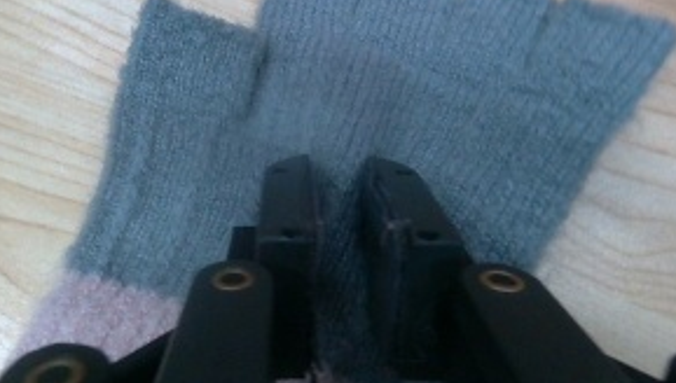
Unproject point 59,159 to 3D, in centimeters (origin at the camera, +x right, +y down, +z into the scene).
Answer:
(-6.8, -0.8, 11.8)

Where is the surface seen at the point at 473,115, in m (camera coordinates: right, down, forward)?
(0.027, -0.015, 0.104)

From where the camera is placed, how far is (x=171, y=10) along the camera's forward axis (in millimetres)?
112

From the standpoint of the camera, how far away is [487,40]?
4.39 inches

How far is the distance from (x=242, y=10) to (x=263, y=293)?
0.093m

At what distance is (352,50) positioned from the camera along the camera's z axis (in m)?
0.110

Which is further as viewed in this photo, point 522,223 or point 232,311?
point 522,223

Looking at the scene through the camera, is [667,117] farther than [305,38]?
Yes

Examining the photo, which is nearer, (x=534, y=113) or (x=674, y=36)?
(x=534, y=113)

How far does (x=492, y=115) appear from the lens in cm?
10.4

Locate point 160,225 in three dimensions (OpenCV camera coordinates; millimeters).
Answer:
(-34, 7, 95)

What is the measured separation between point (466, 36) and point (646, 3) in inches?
2.61

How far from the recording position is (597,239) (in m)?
0.123

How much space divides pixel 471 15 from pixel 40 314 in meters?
0.116

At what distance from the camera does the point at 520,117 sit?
104 millimetres

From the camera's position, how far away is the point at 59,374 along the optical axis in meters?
0.054

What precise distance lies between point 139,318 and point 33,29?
90 millimetres

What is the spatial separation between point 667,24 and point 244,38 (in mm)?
98

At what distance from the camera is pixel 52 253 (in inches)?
4.37

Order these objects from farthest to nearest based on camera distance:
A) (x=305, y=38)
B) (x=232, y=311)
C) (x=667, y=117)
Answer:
(x=667, y=117) → (x=305, y=38) → (x=232, y=311)

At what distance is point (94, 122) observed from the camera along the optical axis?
121mm

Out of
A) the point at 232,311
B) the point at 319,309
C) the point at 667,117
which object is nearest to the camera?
the point at 232,311

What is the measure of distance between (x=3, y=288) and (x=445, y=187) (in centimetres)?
9.9
